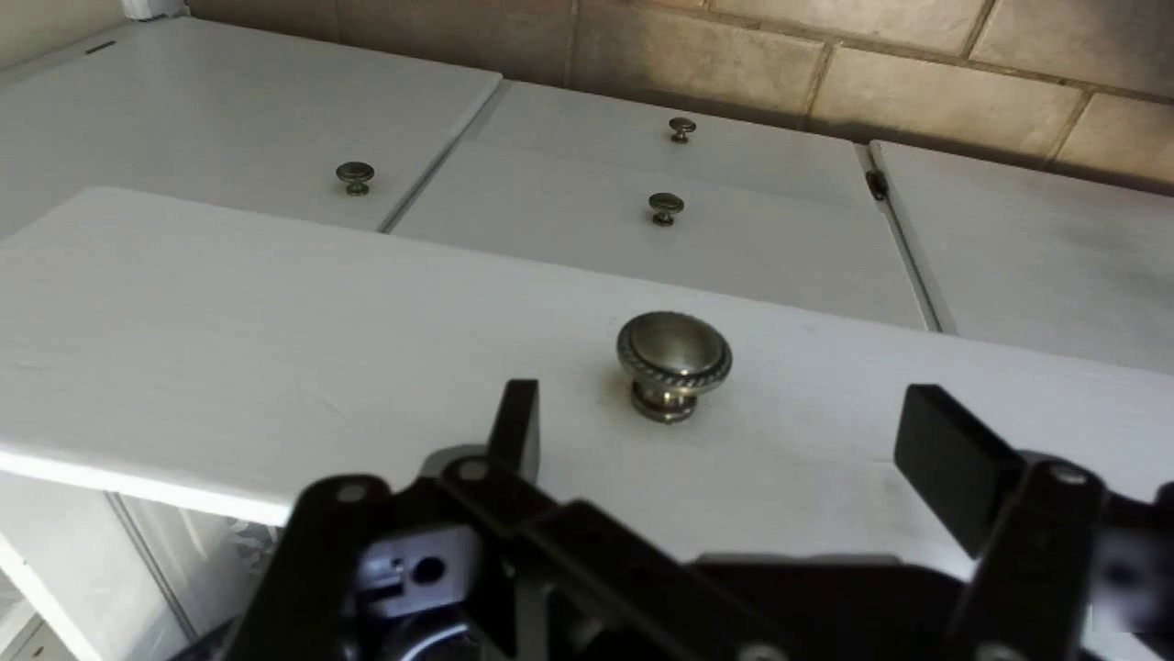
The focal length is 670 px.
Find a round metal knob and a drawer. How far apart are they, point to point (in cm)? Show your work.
Round metal knob: at (666, 203), depth ≈ 56.3 cm
Drawer: at (519, 203), depth ≈ 56.0 cm
Difference in the image plane ≈ 12.3 cm
Depth difference = 56.3 - 56.0 = 0.3 cm
Total distance = √(difference in the image plane² + depth difference²) = √(12.3² + 0.3²) = 12.3 cm
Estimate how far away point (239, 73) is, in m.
0.717
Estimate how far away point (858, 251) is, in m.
0.568
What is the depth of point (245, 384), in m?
0.179
